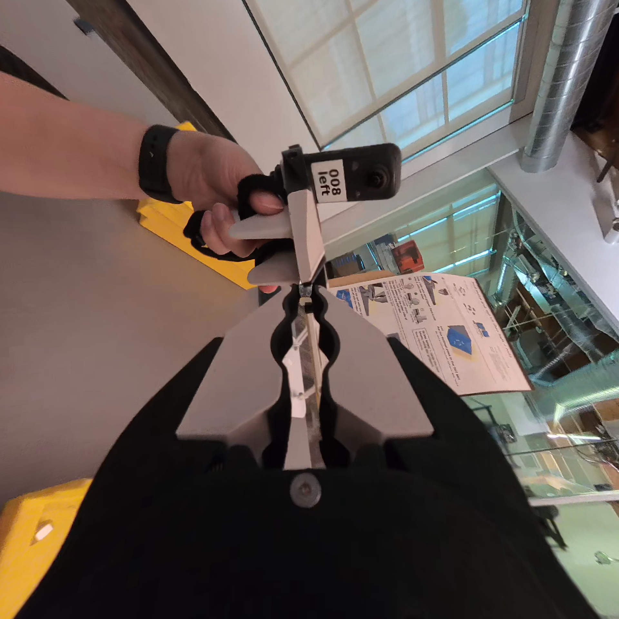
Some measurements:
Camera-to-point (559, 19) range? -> Depth: 6.0 feet.
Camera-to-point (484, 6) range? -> Depth: 7.2 feet.
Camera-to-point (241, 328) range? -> Depth: 0.3 feet.
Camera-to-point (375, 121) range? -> Depth: 9.4 feet.
